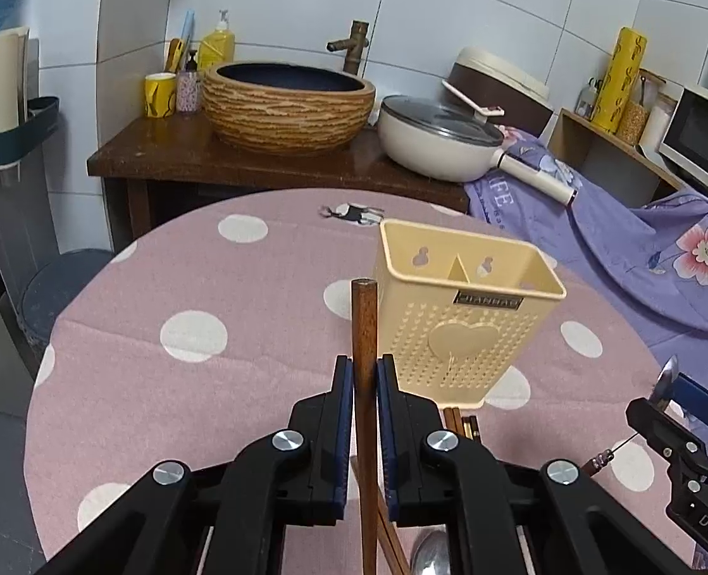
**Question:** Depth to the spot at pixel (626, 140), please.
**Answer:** 93.0 centimeters.

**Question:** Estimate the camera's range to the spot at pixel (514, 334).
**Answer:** 28.9 centimeters.

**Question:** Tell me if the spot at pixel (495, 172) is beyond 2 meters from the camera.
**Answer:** No.

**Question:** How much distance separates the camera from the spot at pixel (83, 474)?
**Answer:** 22.6 centimeters.

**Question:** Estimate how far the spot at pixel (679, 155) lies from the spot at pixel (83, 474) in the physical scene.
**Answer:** 130.8 centimeters.

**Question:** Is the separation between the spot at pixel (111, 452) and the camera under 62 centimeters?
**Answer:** Yes.

